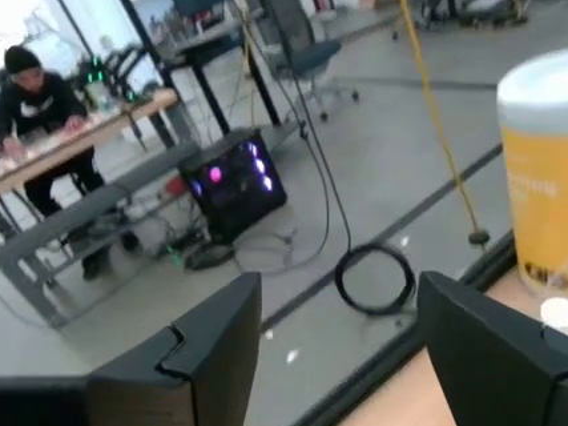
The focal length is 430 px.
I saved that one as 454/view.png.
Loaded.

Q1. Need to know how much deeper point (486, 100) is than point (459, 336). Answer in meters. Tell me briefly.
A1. Approximately 2.62 meters.

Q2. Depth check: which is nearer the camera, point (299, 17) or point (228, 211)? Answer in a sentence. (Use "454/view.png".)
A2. Pretty sure it's point (228, 211).

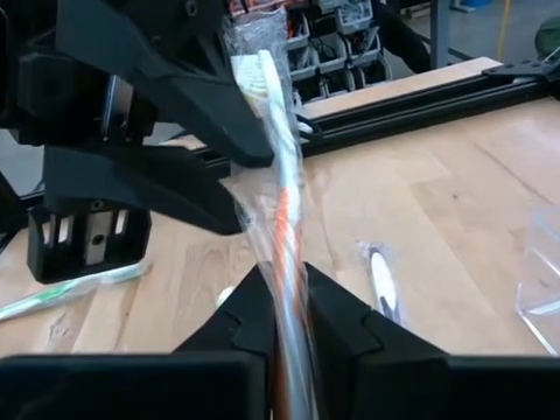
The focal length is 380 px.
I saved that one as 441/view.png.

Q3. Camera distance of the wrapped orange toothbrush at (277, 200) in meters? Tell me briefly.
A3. Somewhere near 0.10 meters.

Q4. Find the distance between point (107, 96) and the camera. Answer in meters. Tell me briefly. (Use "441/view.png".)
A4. Estimated at 0.14 meters.

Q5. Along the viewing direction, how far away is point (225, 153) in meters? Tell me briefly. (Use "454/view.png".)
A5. Maybe 2.41 meters.

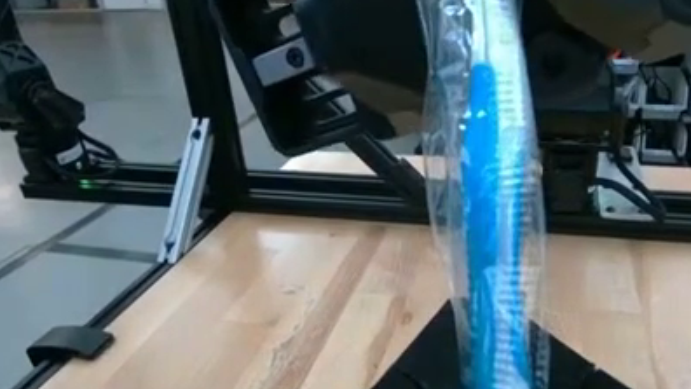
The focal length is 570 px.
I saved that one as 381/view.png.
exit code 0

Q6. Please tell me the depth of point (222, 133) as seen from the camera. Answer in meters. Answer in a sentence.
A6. It's roughly 0.61 meters from the lens.

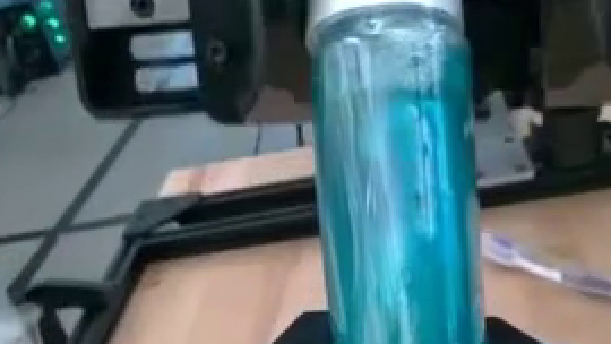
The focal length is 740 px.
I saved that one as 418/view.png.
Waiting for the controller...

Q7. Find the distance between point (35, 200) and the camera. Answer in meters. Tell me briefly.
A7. Roughly 2.98 meters from the viewpoint.

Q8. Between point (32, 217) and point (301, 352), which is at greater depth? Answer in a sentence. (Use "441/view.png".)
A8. Point (32, 217) is further.

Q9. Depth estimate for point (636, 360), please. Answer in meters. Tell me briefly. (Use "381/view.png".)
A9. Looks like 0.36 meters.

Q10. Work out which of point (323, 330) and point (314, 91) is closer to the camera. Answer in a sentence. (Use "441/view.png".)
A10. That would be point (323, 330).

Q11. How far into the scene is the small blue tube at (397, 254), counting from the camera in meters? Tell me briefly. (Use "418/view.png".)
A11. 0.09 meters or so.

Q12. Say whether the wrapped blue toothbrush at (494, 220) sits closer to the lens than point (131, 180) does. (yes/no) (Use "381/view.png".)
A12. Yes.

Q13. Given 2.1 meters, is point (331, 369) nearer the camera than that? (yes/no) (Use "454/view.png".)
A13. Yes.

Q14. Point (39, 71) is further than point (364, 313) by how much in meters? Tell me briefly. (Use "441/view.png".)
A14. by 0.05 meters

